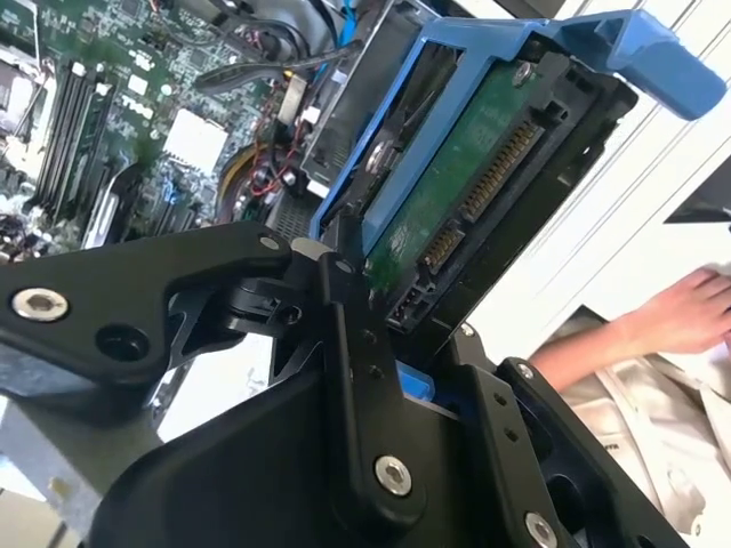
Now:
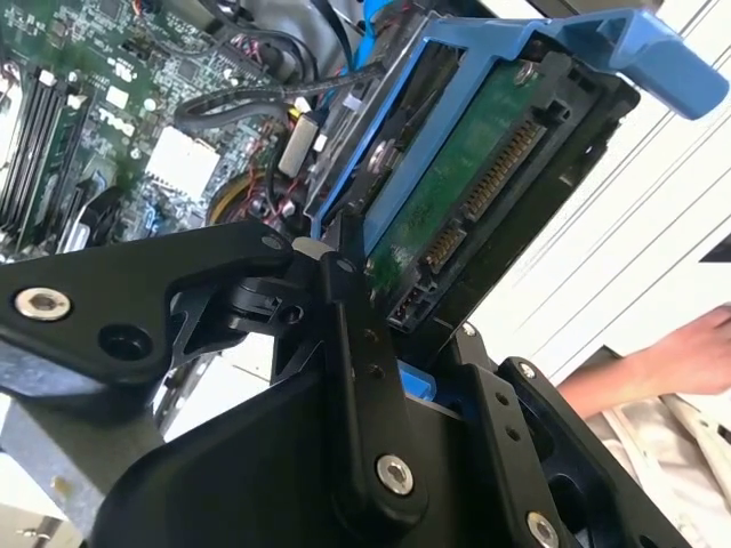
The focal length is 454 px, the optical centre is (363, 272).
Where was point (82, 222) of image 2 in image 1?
[113, 191]
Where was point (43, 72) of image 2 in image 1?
[76, 64]
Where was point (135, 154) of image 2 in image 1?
[154, 135]
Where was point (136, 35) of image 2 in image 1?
[153, 30]
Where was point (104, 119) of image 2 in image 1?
[126, 104]
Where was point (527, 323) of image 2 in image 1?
[511, 283]
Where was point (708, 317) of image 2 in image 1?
[688, 280]
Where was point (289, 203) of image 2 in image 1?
[290, 174]
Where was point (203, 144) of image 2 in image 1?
[213, 123]
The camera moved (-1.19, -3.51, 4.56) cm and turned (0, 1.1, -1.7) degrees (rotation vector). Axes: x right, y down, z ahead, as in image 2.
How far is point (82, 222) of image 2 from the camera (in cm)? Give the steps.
Match in image 1: (113, 191)
Lens distortion: small
Corrected for the turn = (113, 191) rotated by (0, -1.1, 1.7) degrees = (104, 183)
Disparity in y = 183 - 222 = -39 px
Pixels from centre = 183 - 272 = -89 px
Depth = (focal length · move down - pixels from centre · move ahead) / disparity = (454 · (-3.51) - (-89) · 4.56) / (-39) = (-1593.54 - (-405.84)) / (-39) = -1187.7 / (-39) = 30.5 cm
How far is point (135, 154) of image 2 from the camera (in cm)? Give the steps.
Match in image 1: (154, 135)
Lens distortion: small
Corrected for the turn = (154, 135) rotated by (0, -1.1, 1.7) degrees = (148, 127)
Disparity in y = 127 - 154 = -27 px
Pixels from centre = 127 - 272 = -145 px
Depth = (focal length · move down - pixels from centre · move ahead) / disparity = (454 · (-3.51) - (-145) · 4.56) / (-27) = (-1593.54 - (-661.2)) / (-27) = -932.34 / (-27) = 34.5 cm
